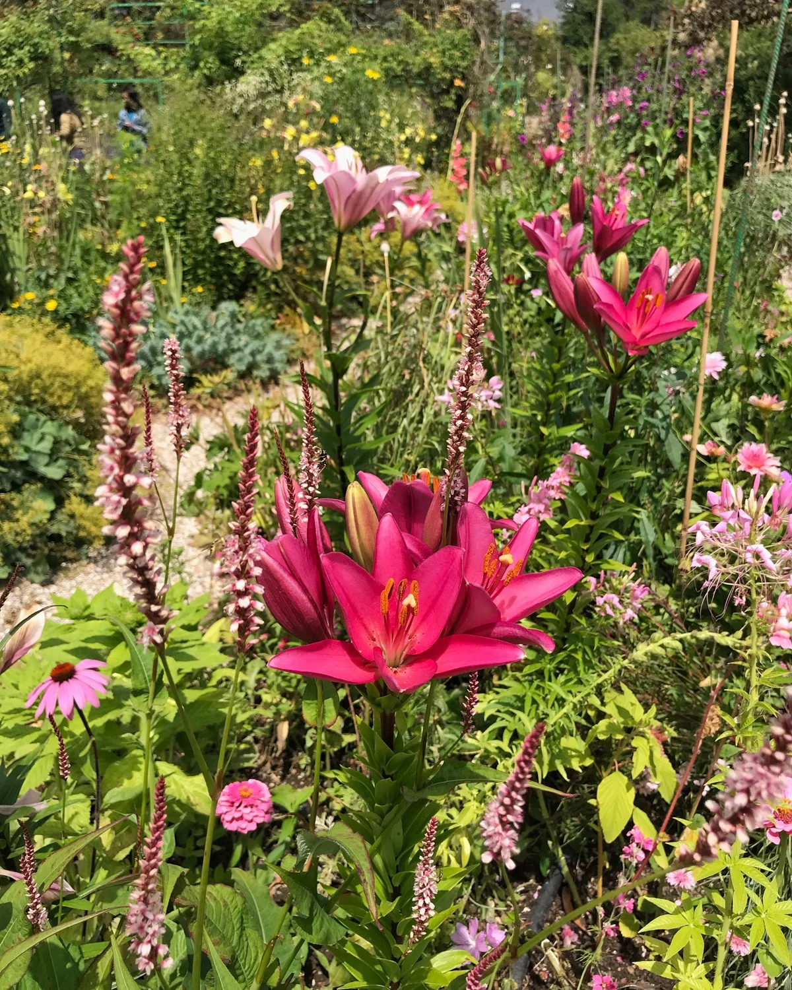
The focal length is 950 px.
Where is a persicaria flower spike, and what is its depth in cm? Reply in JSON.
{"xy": [126, 435], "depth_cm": 40.0}
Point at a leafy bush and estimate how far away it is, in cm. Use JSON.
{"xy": [217, 344], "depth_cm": 235.1}
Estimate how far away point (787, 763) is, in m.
0.416
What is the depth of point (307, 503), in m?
0.515
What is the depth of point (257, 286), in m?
2.751
